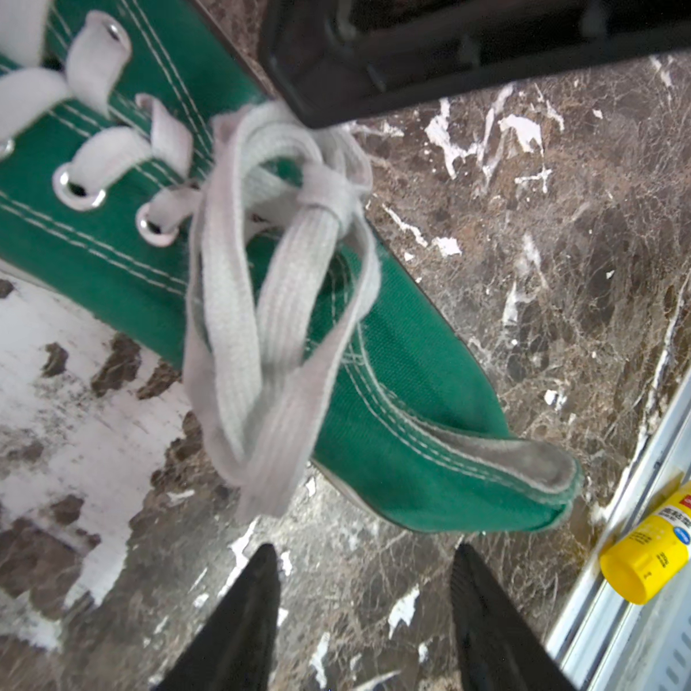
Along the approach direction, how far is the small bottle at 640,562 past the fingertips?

Approx. 0.069 m.

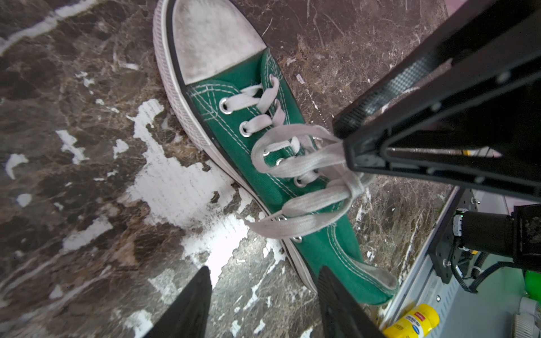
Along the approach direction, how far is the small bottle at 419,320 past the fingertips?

Approx. 0.075 m.

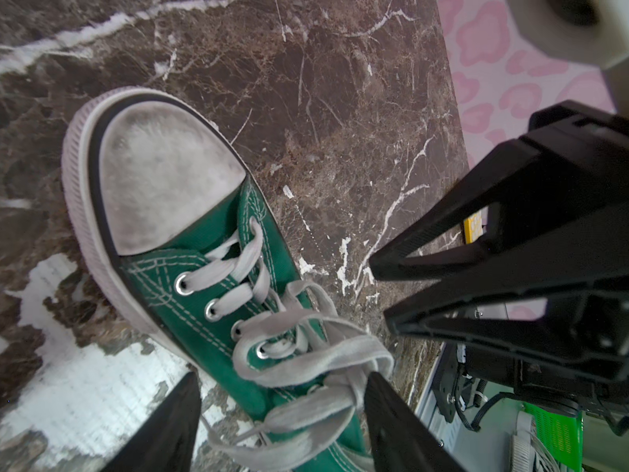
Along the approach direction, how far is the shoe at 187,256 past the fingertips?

Approx. 0.032 m.

